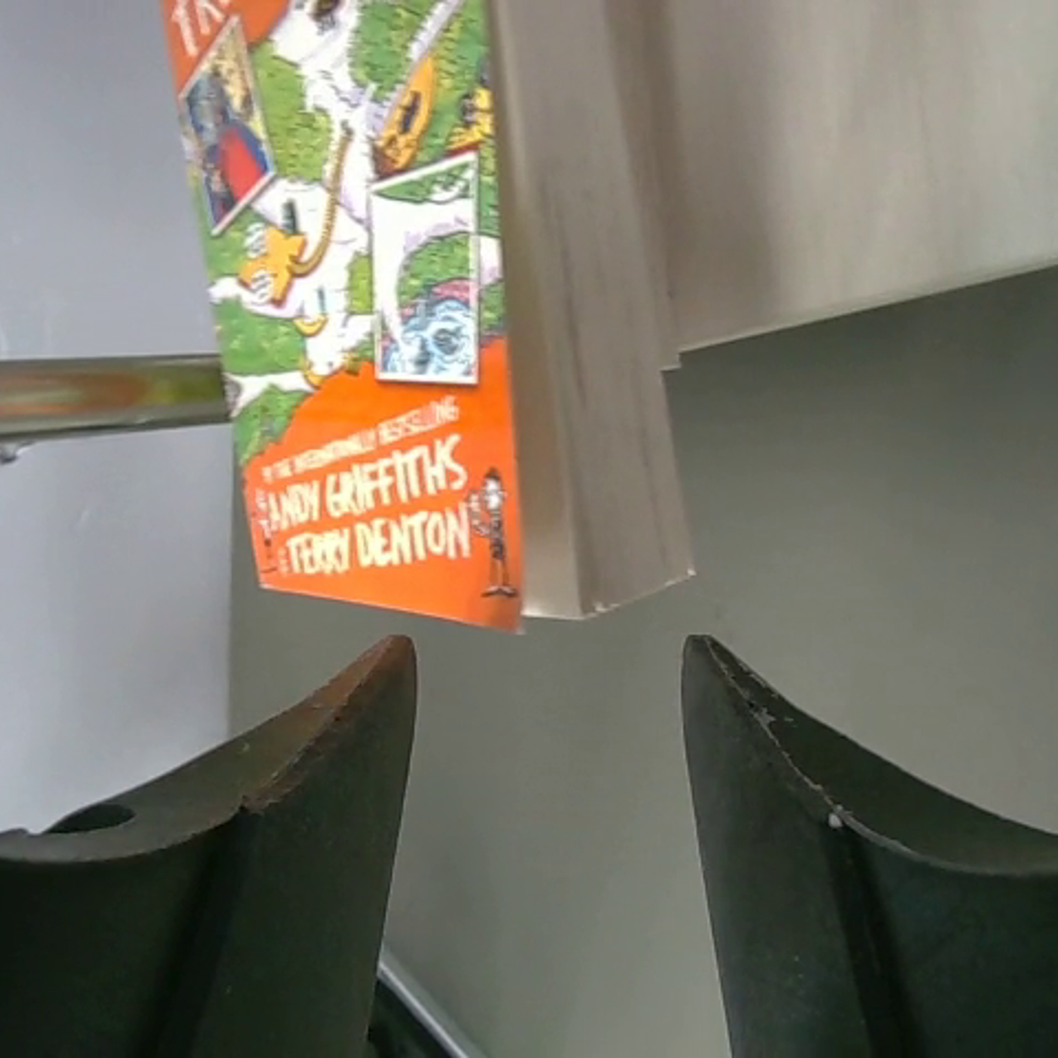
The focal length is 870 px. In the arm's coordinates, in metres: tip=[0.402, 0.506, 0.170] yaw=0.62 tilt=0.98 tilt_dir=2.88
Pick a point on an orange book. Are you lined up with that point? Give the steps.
Orange book: at (336, 115)
Spot straight below the gripper: (888, 547)
Offset right in the picture: about -0.064 m
Offset up in the picture: about 0.100 m
Picture right, in the arm's axes = (cos(yaw), sin(yaw)) = (cos(0.62), sin(0.62)) = (0.814, 0.581)
Picture up, in the arm's axes = (-sin(yaw), cos(yaw)) = (-0.581, 0.814)
Move = offset right * picture right + offset up * picture up = -0.064 * (0.814, 0.581) + 0.100 * (-0.581, 0.814) = (-0.110, 0.044) m
New position = tip + move = (0.402, 0.506) + (-0.110, 0.044) = (0.292, 0.550) m
Distance to move = sqrt((-0.110)^2 + 0.044^2) = 0.118 m
Lined up (within 0.02 m)? 0.118 >= 0.02, so no
